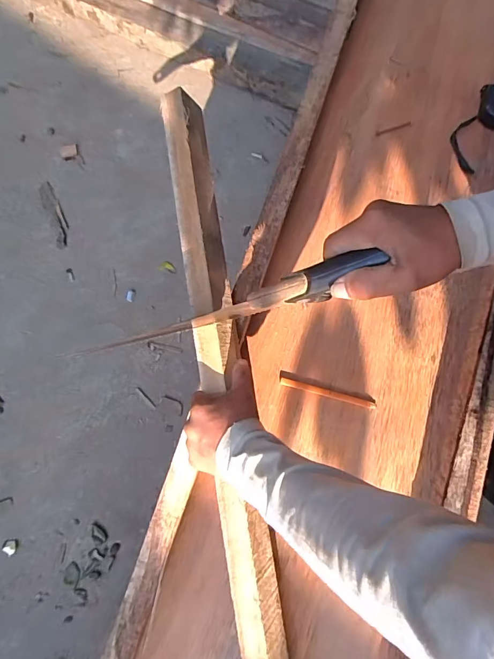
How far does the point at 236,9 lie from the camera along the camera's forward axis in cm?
122.7

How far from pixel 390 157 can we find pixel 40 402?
1.06 metres

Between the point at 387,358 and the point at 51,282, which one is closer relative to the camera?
the point at 387,358

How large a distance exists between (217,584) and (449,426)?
1.346ft

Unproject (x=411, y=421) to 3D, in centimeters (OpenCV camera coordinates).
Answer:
(25.2, 14.2, 59.4)

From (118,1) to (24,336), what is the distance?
1142 millimetres

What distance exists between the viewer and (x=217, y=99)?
1.23 meters

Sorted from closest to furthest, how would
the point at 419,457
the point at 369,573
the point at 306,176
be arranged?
the point at 369,573 < the point at 419,457 < the point at 306,176

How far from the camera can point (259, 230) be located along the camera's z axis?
59.7cm

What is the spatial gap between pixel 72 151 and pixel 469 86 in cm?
111.4

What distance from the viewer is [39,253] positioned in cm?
119.4

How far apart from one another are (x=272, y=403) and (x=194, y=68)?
1212mm

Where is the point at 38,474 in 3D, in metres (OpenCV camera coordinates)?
(-0.557, 0.388, 1.037)

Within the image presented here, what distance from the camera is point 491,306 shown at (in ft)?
1.91

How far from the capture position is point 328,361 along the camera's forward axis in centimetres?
61.8

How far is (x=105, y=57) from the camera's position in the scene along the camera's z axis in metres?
1.31

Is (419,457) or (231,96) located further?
(231,96)

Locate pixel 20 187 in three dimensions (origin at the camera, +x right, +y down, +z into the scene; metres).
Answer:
(-0.728, -0.457, 1.246)

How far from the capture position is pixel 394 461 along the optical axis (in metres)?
0.58

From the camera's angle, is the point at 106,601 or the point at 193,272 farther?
the point at 106,601

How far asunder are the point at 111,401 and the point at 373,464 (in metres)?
0.76

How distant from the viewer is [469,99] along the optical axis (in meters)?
0.70

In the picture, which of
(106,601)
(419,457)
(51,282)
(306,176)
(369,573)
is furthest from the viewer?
(51,282)
